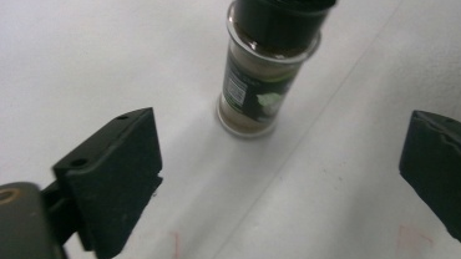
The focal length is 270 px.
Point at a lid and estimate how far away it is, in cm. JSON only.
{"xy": [279, 20], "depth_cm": 9.8}
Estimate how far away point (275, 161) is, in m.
0.176
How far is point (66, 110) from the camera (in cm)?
16.0
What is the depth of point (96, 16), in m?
0.192
